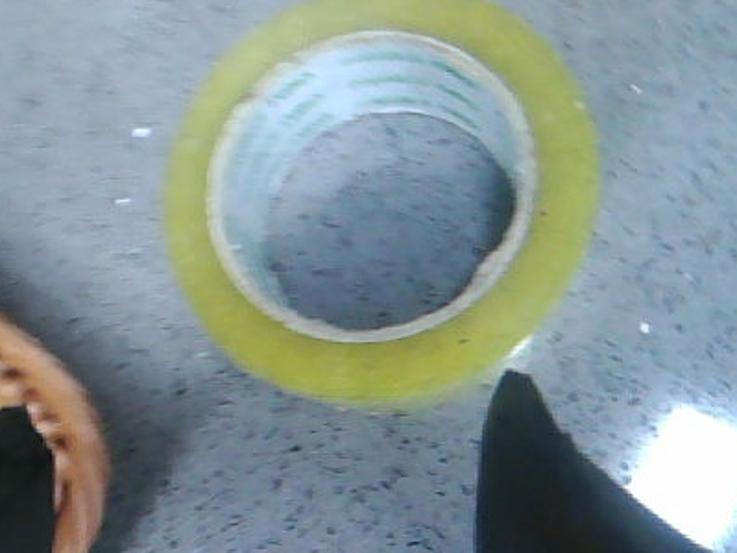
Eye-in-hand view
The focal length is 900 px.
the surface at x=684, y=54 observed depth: 271 millimeters
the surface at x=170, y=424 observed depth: 270 millimeters
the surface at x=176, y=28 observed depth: 300 millimeters
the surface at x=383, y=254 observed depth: 272 millimeters
